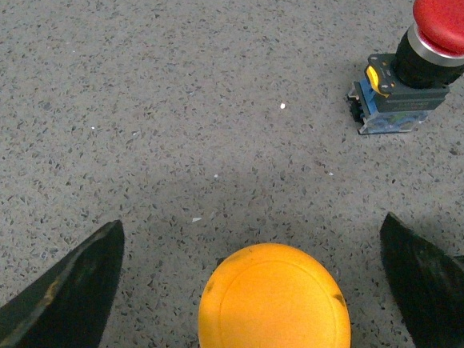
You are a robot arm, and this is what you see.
To center the yellow button @ (274, 298) on the gripper's axis, what sideways and vertical motion is required? Measure in mm. Use signs: + is right and up. 4, -3
Which direction, left or right, aligns the end effector with the red-capped button @ (418, 60)? right
how far do I still have to push forward to be even with the red-capped button @ (418, 60)
Measure in mm. 68
